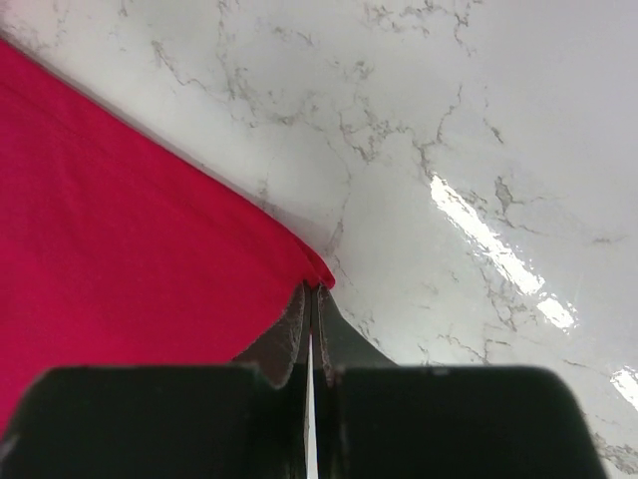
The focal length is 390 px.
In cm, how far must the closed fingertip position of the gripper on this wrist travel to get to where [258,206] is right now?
4.3

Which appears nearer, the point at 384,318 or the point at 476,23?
the point at 476,23

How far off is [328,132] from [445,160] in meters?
0.045

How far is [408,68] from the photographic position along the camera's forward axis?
0.462 feet

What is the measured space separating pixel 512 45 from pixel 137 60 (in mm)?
143

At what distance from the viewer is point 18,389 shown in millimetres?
202

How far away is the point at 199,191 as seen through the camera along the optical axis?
16.1 cm

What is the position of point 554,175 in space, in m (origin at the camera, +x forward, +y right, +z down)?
(0.140, 0.086, -0.024)

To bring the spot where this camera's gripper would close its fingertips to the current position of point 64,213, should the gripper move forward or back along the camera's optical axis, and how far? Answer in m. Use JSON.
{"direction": "forward", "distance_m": 0.027}

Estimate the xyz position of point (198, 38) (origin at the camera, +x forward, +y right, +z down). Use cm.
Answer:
(15.1, -4.6, -7.9)

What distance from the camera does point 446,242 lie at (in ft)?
0.495

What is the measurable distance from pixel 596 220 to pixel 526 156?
0.035 m

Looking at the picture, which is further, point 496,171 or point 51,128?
point 51,128

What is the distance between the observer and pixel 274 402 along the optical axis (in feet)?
0.145

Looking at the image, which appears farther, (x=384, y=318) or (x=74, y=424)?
(x=384, y=318)

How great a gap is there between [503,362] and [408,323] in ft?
0.135

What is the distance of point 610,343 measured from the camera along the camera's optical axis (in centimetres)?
14.8

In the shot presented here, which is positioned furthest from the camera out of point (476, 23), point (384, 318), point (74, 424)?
point (384, 318)

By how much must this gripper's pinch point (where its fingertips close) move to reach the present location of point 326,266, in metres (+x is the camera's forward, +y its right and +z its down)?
(0.012, 0.006, -0.010)

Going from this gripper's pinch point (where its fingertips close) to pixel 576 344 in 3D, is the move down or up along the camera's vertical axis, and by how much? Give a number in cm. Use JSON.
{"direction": "down", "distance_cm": 2.0}

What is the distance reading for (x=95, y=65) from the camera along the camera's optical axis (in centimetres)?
16.1

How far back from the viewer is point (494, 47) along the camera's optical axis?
0.442 ft

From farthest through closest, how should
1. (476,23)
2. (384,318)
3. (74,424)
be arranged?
1. (384,318)
2. (476,23)
3. (74,424)

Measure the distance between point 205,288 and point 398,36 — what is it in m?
0.127

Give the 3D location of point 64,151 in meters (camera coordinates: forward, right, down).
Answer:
(0.168, -0.110, -0.039)

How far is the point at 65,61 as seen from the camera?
163 mm

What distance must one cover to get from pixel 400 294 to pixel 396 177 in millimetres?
47
